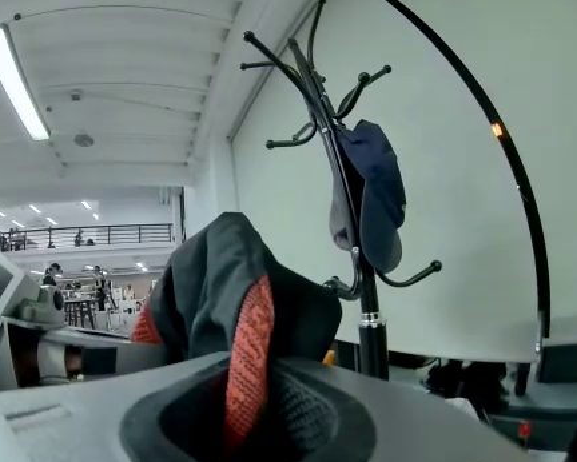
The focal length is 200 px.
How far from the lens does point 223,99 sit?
1586 millimetres

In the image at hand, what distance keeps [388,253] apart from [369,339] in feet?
0.491

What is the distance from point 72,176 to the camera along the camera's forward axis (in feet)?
5.827

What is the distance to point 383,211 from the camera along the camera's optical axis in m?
0.296

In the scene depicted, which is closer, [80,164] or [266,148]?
[266,148]

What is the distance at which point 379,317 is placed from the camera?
0.323 m

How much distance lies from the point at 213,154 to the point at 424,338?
2119 mm

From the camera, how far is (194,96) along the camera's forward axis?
171.9cm

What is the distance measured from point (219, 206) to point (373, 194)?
1657 millimetres

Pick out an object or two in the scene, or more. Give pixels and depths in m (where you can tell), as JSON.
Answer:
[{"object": "garment", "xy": [233, 314]}, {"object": "coat rack", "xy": [339, 167], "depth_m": 0.378}]

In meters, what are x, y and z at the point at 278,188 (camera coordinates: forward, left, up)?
(1.300, 0.061, 0.272)

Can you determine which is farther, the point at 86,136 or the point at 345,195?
the point at 86,136

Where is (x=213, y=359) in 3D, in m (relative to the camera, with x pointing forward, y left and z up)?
(0.077, 0.033, -0.060)

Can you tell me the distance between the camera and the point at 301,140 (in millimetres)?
434

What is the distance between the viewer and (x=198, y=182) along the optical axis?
8.072 feet

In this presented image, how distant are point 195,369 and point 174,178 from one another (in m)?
3.161

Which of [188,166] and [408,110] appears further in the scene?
[188,166]

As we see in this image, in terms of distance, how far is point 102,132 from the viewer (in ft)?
5.231
